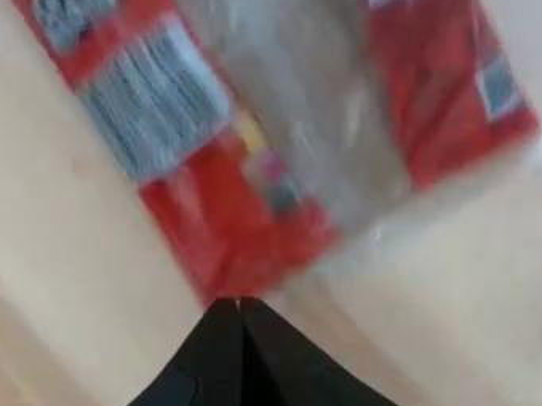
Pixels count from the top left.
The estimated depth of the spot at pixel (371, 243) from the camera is fifteen centimetres.
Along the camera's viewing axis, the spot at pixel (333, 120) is fifteen centimetres out.
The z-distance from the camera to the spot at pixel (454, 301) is fifteen centimetres.
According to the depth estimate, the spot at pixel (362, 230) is fifteen centimetres from the camera.
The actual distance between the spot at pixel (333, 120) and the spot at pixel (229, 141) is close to three centimetres.
